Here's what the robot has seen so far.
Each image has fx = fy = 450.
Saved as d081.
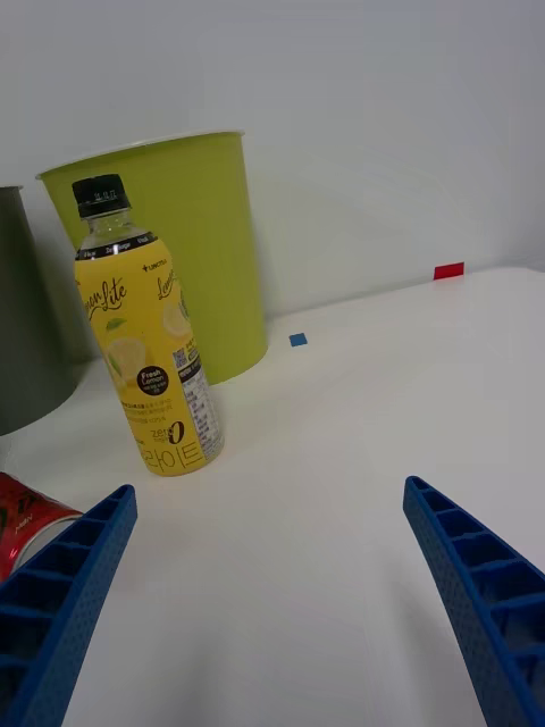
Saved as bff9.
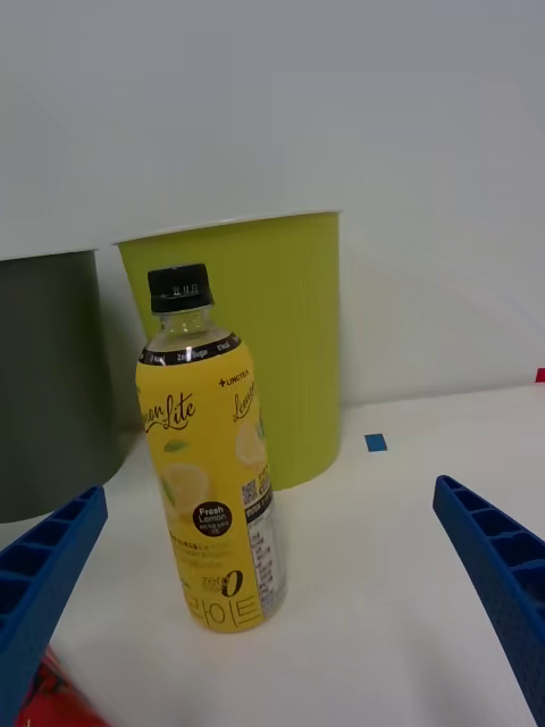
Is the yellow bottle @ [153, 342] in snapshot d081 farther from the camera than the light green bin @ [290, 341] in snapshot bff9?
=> no
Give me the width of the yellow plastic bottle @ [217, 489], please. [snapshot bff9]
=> 6.0cm
